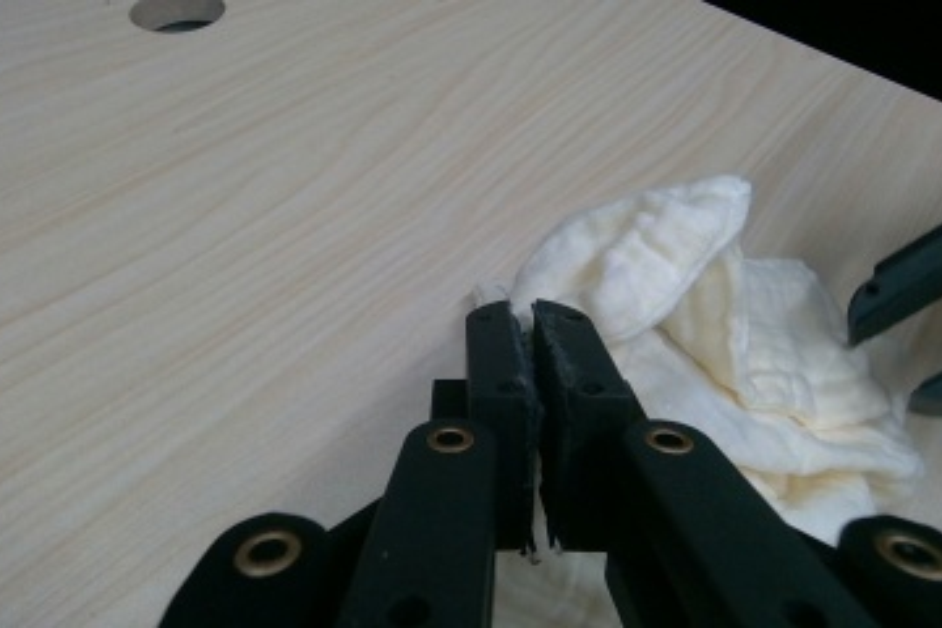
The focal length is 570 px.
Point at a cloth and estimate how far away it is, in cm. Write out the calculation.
Pixel: (718, 320)
Edges: (575, 214), (920, 461)
Size in the image = √((920 − 575)² + (461 − 214)²) = 424 px
True size ≈ 12.2 cm
Depth = focal length × true size / size in the image = 570 × 12.2 / 424 = 16.4 cm
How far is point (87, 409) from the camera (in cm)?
17.2
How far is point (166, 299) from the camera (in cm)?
19.8
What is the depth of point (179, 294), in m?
0.20
